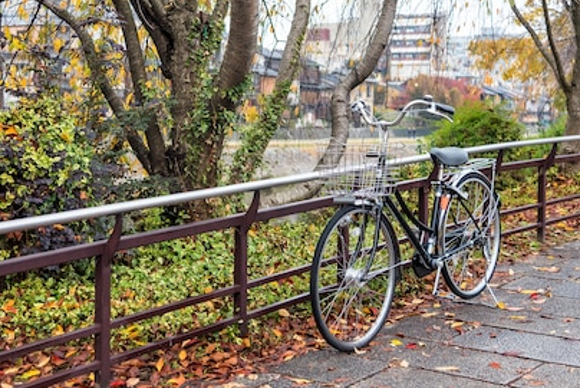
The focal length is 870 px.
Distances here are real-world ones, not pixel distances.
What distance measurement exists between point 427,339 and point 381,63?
21.2 feet

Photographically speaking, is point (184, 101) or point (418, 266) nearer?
point (418, 266)

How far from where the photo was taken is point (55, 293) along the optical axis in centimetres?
673

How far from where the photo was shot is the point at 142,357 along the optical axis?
459cm

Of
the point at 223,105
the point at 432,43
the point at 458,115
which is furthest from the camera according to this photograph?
the point at 458,115

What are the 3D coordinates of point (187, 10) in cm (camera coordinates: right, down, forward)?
(-100, -178, 834)

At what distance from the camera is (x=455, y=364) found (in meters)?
4.59

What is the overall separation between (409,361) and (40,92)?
4.56 metres

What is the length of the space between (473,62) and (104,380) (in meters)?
16.3

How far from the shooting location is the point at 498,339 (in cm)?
503

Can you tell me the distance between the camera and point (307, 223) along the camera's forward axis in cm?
960

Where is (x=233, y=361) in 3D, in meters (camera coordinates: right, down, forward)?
(-0.30, 0.88, 4.63)

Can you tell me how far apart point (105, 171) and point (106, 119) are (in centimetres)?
97

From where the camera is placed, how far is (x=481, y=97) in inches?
561

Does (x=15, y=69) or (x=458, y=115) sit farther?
(x=458, y=115)

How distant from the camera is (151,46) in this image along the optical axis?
9031 millimetres

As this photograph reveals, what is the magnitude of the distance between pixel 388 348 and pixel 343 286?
1.39 feet

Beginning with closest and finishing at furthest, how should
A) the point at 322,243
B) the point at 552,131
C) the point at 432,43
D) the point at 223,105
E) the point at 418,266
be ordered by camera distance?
the point at 322,243
the point at 418,266
the point at 223,105
the point at 432,43
the point at 552,131

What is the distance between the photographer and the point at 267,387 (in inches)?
166

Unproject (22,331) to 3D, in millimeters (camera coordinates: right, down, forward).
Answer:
(-1808, 926, 5823)

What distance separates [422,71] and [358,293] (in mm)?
7050

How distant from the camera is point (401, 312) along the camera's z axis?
564 cm

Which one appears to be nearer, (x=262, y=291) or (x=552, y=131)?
(x=262, y=291)
